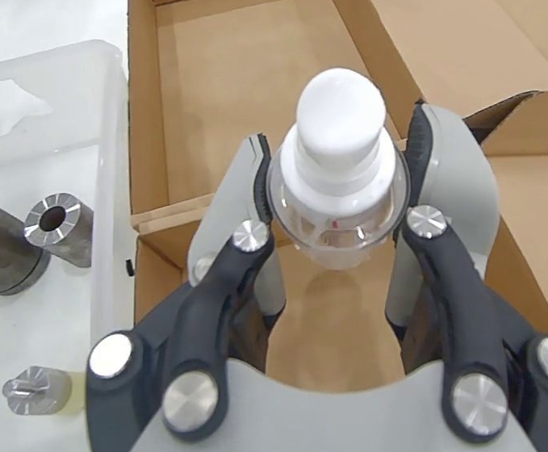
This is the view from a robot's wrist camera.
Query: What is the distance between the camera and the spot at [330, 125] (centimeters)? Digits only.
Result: 7.8
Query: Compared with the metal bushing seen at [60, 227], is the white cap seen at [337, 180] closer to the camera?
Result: yes
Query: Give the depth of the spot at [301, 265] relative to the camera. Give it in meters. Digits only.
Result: 0.299
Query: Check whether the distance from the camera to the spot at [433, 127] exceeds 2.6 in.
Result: yes
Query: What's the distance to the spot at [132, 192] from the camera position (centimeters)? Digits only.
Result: 27.0
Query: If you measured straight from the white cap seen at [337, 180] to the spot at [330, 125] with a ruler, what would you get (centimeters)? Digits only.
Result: 1.4
